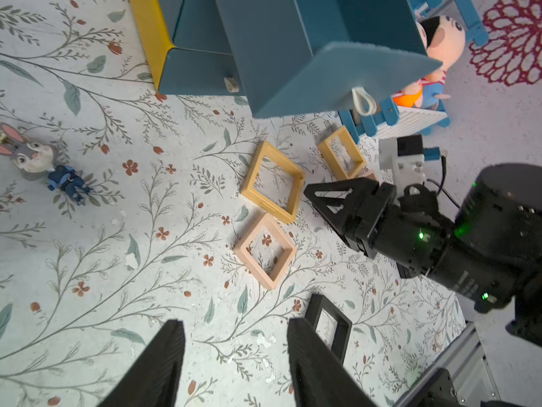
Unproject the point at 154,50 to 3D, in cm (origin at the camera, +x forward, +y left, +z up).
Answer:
(24.2, 13.4, 16.4)

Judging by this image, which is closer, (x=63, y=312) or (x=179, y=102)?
(x=63, y=312)

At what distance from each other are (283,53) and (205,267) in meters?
0.217

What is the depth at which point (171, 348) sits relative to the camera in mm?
73

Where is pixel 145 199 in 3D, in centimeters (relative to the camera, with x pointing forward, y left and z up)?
(23.6, 14.0, 0.4)

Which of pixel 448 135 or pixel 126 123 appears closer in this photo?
pixel 126 123

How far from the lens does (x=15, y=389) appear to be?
149 millimetres

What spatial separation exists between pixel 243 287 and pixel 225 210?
9.5 cm

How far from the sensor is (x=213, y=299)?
0.258 meters

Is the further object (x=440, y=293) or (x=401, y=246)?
(x=440, y=293)

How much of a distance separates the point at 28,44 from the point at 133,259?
0.235 metres

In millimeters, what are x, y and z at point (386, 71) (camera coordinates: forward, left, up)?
(185, -86, 94)

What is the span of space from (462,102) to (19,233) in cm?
87.2

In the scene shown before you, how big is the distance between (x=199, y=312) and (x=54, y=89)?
269mm

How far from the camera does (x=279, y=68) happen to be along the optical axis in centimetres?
13.4

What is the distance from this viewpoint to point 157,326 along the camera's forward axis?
0.217 metres

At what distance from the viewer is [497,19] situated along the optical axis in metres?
0.576

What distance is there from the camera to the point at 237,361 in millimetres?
260

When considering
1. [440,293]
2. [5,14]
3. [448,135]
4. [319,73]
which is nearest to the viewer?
[319,73]

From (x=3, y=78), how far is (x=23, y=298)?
0.194 m

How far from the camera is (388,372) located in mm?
420

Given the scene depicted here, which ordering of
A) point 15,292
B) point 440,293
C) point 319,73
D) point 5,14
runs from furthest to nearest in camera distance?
1. point 440,293
2. point 5,14
3. point 15,292
4. point 319,73

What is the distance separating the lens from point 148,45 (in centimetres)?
25.2
